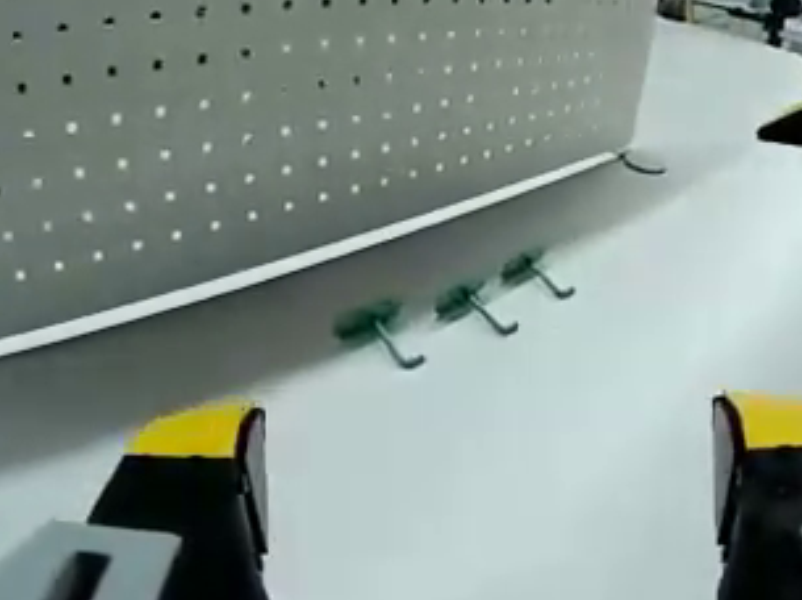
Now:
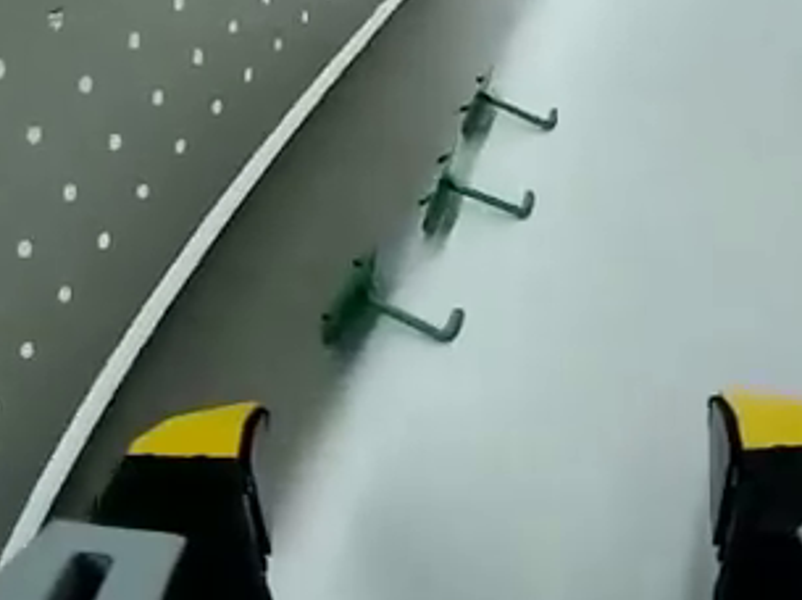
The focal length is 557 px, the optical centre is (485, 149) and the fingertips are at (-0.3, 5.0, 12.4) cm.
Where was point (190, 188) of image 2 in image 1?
[257, 240]
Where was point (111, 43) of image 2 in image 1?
[267, 126]
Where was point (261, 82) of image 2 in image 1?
[365, 198]
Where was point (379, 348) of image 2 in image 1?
[364, 354]
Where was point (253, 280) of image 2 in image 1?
[293, 299]
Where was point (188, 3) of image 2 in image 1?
[330, 127]
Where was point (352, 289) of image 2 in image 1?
[367, 314]
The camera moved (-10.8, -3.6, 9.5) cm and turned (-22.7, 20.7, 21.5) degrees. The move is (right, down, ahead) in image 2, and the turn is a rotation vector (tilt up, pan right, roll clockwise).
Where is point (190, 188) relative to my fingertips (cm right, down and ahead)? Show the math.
In image 1: (257, 240)
Lens distortion: too large to triangulate
Depth ≈ 21.2 cm
Right of the camera ≈ -12.5 cm
Down from the camera ≈ 1.6 cm
Offset = (right, down, depth) - fingertips = (-12.5, 1.6, 21.2) - (-0.3, 5.0, 12.4) = (-12.2, -3.4, 8.8) cm
Between the fingers? no
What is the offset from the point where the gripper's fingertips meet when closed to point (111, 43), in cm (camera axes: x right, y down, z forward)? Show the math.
In image 1: (267, 126)
Lens distortion: too large to triangulate
Depth ≈ 15.6 cm
Right of the camera ≈ -12.7 cm
Down from the camera ≈ -3.6 cm
Offset = (right, down, depth) - fingertips = (-12.7, -3.6, 15.6) - (-0.3, 5.0, 12.4) = (-12.4, -8.6, 3.2) cm
Between the fingers? no
